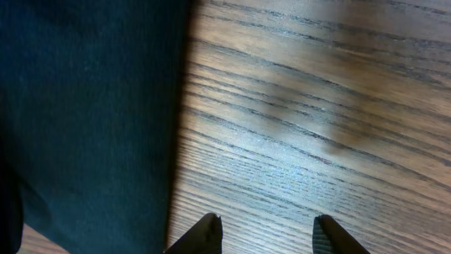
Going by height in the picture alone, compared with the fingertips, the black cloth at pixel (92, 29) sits higher.
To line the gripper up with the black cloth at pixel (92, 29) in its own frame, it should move 0.06 meters left and 0.06 meters up.
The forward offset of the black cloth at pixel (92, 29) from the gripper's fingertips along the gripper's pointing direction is 0.03 meters.
